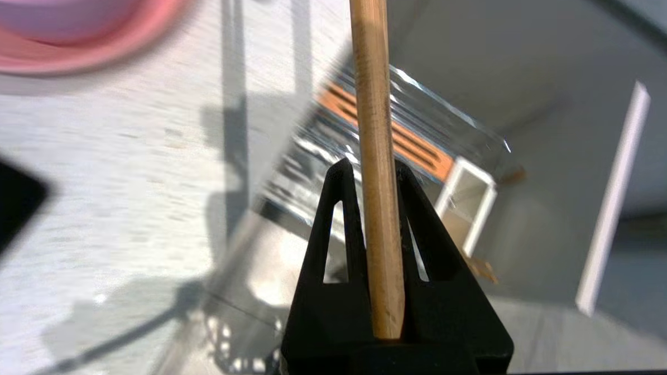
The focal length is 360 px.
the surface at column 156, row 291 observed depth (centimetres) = 21.4
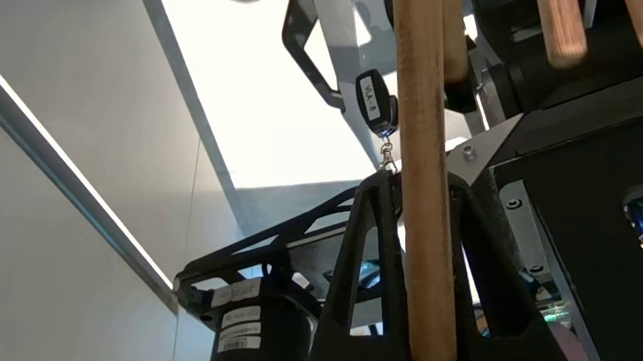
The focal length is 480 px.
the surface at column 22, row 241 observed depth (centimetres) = 40.6
